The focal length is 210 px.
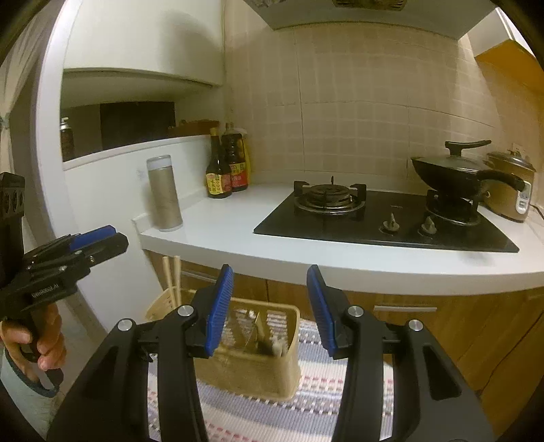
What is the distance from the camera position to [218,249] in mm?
425

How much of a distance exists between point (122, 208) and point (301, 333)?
0.539 meters

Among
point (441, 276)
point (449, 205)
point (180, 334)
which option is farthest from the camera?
point (449, 205)

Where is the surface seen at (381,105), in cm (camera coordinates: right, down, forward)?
(44.0, -46.2, 65.9)

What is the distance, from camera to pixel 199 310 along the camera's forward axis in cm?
8.5

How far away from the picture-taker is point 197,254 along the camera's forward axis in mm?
450

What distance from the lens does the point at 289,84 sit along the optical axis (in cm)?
75.3

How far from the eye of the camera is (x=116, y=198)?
45.0 centimetres

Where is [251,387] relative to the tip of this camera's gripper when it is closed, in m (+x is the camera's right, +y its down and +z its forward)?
(-0.027, 0.182, 0.081)

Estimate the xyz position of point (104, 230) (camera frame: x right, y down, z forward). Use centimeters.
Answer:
(-18.1, 0.9, 17.3)

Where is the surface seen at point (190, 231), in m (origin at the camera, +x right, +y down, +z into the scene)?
(-0.213, 0.026, 0.520)

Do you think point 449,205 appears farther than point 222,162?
No

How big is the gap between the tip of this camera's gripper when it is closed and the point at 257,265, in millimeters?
271

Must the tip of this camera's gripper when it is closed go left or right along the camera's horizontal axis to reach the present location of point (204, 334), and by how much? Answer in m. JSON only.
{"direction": "left", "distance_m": 0.028}

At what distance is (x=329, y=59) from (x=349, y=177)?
52.6cm

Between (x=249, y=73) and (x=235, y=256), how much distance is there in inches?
33.02

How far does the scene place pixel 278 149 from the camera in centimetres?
88.8

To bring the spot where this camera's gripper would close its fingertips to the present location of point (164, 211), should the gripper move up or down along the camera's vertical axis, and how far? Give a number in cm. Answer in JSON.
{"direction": "up", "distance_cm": 6.2}

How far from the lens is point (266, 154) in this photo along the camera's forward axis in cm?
91.6

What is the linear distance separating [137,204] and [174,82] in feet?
1.687

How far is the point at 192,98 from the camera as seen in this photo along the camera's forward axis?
89.9 centimetres

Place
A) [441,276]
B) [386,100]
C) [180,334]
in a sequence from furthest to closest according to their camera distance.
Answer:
1. [386,100]
2. [441,276]
3. [180,334]

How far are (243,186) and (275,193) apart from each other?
163 millimetres

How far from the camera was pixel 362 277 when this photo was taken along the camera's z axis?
12.80 inches

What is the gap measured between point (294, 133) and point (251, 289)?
2.207 feet

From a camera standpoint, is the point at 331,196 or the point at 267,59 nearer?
the point at 331,196

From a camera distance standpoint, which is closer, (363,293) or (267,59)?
(363,293)
